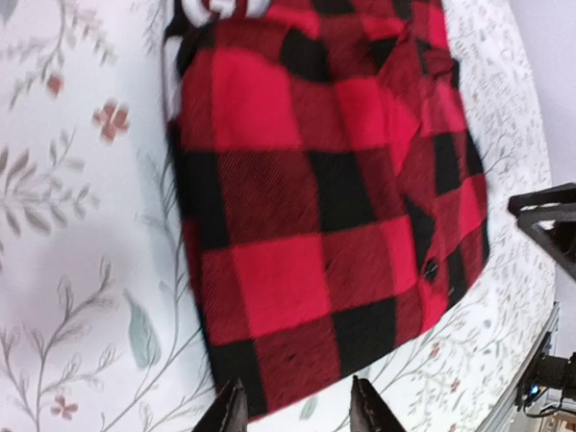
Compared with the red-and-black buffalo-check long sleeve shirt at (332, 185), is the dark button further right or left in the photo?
Right.
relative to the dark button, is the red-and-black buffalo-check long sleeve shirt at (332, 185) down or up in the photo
Up.
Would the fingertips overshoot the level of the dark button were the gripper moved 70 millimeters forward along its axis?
Nope.
